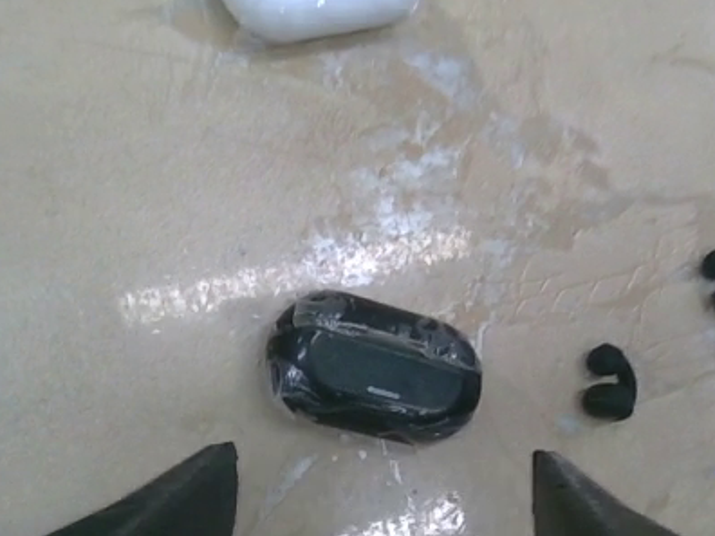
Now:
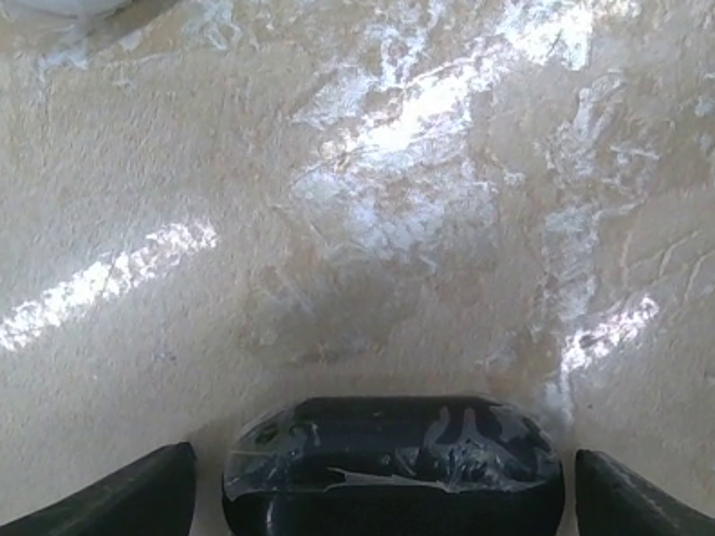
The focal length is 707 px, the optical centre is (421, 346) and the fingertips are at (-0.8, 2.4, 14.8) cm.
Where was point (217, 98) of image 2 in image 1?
[318, 112]
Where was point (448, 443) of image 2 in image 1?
[429, 330]
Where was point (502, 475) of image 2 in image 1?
[457, 357]
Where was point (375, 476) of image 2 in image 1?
[387, 334]
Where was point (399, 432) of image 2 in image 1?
[401, 317]
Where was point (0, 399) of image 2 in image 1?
[110, 244]
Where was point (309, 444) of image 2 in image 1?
[348, 308]
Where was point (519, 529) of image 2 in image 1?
[457, 397]
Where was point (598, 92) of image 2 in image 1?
[523, 184]
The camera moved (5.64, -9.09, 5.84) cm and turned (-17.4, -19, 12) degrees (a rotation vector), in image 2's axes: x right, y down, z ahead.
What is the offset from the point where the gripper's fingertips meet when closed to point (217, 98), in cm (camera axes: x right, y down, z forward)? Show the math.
Match in image 1: (318, 112)
Lens distortion: small
Without the rotation = (318, 112) rotated by (17.4, 19, -12) degrees = (478, -153)
Disparity in x = 478 − 217 = 261 px
Pixels from centre = 478 − 421 = 57 px
Depth = (focal length × move right − pixels from centre × move ahead) / disparity = (707 × 5.64 − 57 × 5.84) / 261 = (3987.48 − 332.88) / 261 = 3654.6 / 261 = 14.0 cm
Right of the camera = (x − centre x) × depth / focal length = (217 − 421) × 14.0 / 707 = -4.0 cm
Down from the camera = (y − centre y) × depth / focal length = (98 − 346) × 14.0 / 707 = -4.9 cm
From the fingertips = (right, down, depth) − fingertips = (-4.0, -4.9, 14.0) − (-0.8, 2.4, 14.8) = (-3.2, -7.3, -0.8) cm
Would closing now pinch that exact spot? no
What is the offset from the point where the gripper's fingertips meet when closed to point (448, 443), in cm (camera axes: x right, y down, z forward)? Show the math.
Match in image 1: (429, 330)
Lens distortion: small
Without the rotation = (429, 330) rotated by (17.4, 19, -12) degrees = (653, 70)
Disparity in y = 70 − 443 = -373 px
Pixels from centre = 70 − 346 = -276 px
Depth = (focal length × move down − pixels from centre × move ahead) / disparity = (707 × (-9.09) − (-276) × 5.84) / (-373) = (-6426.63 − (-1611.84)) / (-373) = -4814.79 / (-373) = 12.9 cm
Right of the camera = (x − centre x) × depth / focal length = (448 − 421) × 12.9 / 707 = 0.5 cm
Down from the camera = (y − centre y) × depth / focal length = (443 − 346) × 12.9 / 707 = 1.8 cm
From the fingertips = (right, down, depth) − fingertips = (0.5, 1.8, 12.9) − (-0.8, 2.4, 14.8) = (1.3, -0.6, -1.9) cm
Would closing now pinch that exact spot? no
